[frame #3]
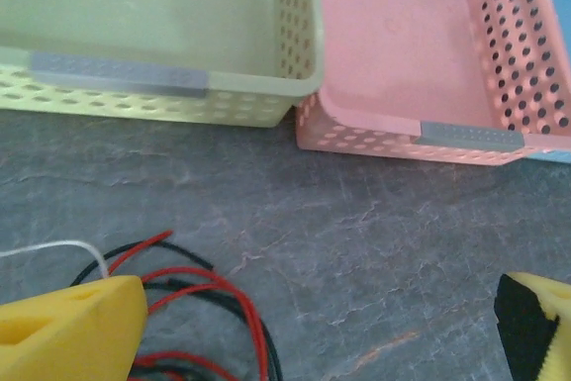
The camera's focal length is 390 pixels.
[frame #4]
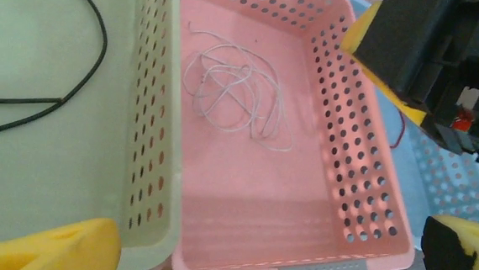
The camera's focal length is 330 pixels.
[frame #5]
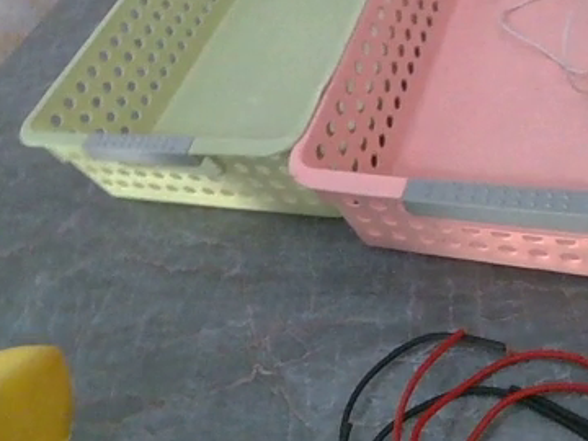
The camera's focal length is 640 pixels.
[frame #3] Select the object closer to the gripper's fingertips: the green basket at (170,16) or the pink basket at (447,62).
The green basket.
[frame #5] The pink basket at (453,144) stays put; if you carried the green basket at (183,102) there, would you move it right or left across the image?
Right.
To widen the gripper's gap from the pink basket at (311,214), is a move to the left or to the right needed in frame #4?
Left.
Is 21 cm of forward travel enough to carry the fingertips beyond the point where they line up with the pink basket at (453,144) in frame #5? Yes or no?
No.
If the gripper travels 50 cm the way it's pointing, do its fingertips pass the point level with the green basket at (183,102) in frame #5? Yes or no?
Yes.
